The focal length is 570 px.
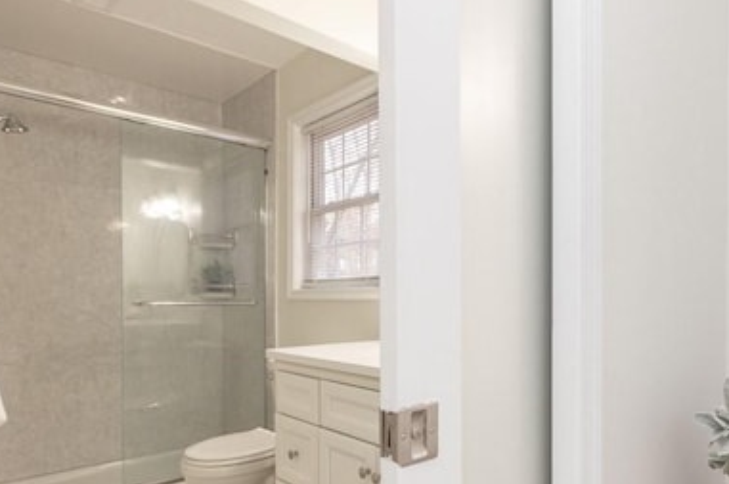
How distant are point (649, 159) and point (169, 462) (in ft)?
9.11

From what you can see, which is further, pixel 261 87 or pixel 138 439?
pixel 261 87

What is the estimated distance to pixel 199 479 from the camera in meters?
2.27

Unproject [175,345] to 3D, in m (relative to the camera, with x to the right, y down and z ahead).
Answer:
(-0.98, 0.56, 3.10)

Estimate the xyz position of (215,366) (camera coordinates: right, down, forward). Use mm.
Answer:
(-807, 698, 3204)

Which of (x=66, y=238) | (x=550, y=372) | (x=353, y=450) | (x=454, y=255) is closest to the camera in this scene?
(x=454, y=255)

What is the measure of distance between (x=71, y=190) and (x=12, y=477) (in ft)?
5.11

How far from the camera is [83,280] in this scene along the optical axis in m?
3.41

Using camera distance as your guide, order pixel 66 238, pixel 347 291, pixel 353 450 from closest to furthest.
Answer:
pixel 353 450
pixel 347 291
pixel 66 238

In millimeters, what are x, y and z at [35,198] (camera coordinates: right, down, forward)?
(-1733, -214, 3318)

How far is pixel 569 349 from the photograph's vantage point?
2.72 ft

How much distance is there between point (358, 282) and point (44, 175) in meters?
1.88

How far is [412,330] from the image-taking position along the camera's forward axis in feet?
2.24

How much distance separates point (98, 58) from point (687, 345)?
3276 mm

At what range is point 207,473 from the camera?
226 cm

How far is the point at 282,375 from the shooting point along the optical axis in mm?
1961

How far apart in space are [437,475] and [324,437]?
3.58 feet

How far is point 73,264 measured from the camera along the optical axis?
11.1 ft

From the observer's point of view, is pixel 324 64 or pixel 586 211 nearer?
pixel 586 211

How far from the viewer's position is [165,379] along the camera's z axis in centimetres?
303

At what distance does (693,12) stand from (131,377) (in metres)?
2.79

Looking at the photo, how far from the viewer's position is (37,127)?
3348 mm

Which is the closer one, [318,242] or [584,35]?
[584,35]
